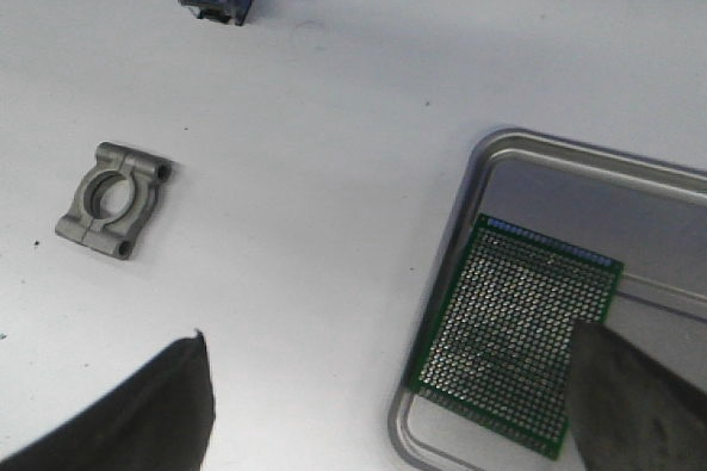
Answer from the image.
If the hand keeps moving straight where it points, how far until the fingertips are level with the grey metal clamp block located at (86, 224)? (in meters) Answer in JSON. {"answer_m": 0.165}
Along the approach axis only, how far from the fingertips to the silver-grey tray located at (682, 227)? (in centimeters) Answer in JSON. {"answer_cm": 12.2}
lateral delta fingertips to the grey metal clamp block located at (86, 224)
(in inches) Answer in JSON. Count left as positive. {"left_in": 5.7}
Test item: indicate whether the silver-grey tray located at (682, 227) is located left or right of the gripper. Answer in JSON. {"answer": "right"}
